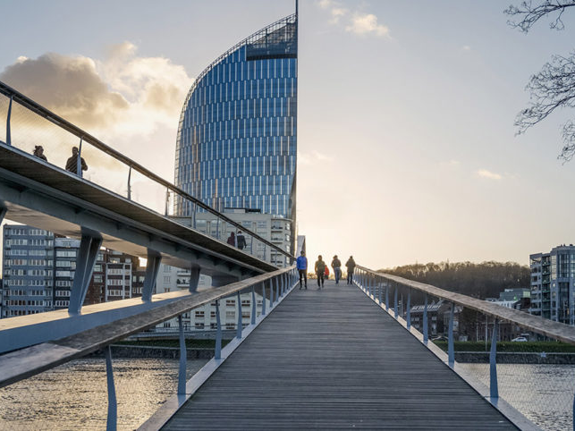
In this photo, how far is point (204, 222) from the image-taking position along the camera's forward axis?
918 inches

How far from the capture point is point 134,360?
74932mm

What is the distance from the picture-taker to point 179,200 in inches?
811

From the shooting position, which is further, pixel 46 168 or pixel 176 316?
pixel 46 168

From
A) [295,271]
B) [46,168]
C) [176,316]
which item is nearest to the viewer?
[176,316]

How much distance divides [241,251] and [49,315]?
10.1 metres

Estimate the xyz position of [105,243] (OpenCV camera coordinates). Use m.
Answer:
(-5.70, 0.89, 22.67)

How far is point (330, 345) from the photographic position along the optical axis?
1073 cm

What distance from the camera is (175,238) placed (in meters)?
24.2

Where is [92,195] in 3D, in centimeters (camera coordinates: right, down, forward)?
(-454, -47, 1681)

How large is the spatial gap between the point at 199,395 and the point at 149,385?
46.7 metres

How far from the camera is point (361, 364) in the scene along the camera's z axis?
892 centimetres

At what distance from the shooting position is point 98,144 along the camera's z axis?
15.1m

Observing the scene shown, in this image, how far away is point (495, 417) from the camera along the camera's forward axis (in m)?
6.01

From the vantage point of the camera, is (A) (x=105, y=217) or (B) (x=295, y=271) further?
(B) (x=295, y=271)

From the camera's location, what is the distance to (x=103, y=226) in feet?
65.1

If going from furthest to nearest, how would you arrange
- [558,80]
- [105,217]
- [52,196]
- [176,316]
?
1. [105,217]
2. [52,196]
3. [558,80]
4. [176,316]

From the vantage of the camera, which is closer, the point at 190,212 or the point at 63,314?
the point at 63,314

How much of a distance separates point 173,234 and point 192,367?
14.6 metres

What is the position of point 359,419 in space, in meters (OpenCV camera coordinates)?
(0.59, 1.69, 5.92)

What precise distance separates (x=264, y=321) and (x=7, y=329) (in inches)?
202

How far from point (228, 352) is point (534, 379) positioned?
205 feet

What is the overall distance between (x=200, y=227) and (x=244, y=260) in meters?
7.92
